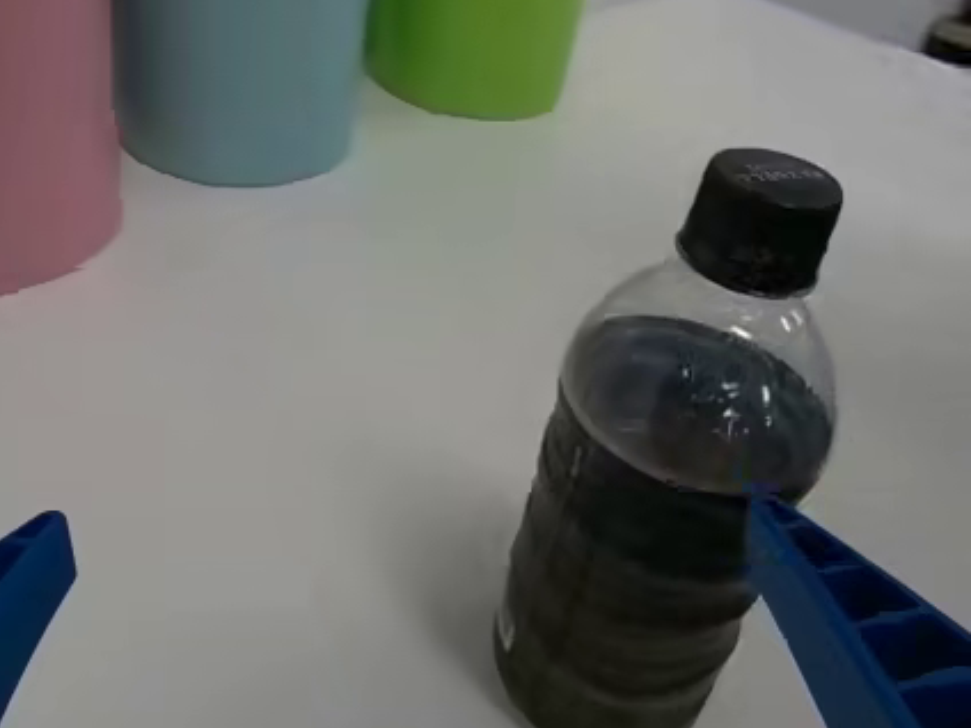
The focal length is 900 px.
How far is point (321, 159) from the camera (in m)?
0.56
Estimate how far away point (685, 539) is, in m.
0.21
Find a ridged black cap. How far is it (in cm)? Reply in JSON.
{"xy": [766, 223], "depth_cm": 18.8}
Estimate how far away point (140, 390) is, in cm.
38.8
